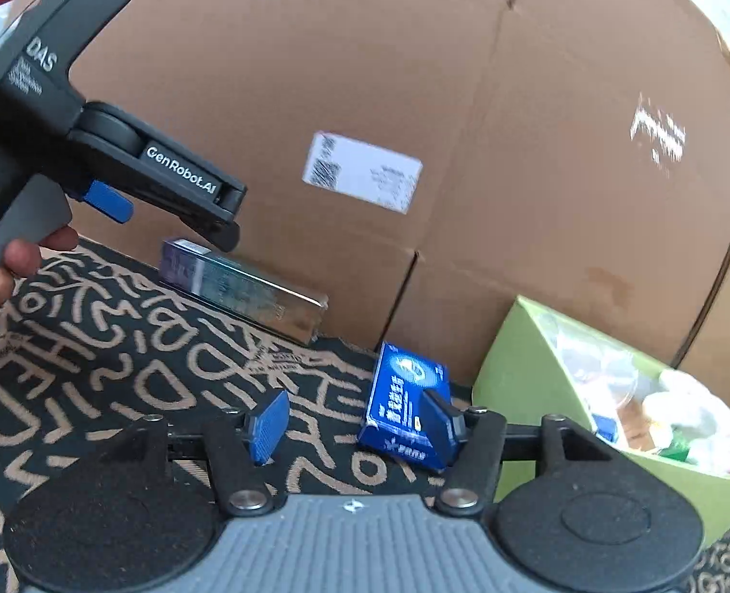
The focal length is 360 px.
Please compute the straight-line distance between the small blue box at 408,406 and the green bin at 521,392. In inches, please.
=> 2.7 inches
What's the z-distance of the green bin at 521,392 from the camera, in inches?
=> 7.5 inches
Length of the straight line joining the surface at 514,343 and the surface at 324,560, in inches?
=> 8.6 inches
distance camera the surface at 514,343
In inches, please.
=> 9.1 inches
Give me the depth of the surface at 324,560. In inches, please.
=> 1.6 inches
